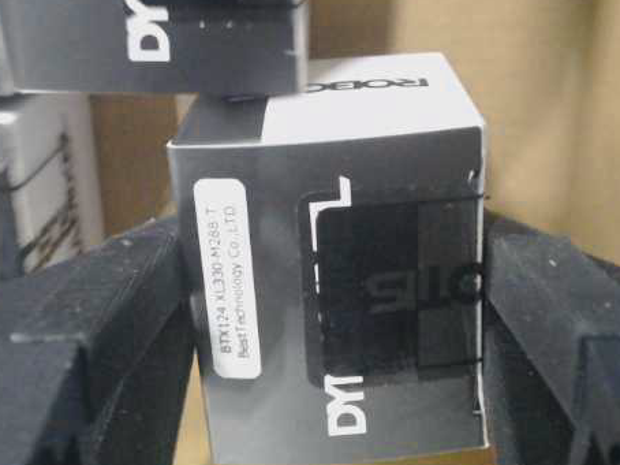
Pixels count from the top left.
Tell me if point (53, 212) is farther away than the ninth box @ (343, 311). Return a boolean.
True
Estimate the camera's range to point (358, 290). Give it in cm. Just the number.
13.5
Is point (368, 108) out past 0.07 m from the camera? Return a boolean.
True
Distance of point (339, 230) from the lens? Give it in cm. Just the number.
13.1
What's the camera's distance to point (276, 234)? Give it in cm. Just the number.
13.1
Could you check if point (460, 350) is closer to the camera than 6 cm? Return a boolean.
False
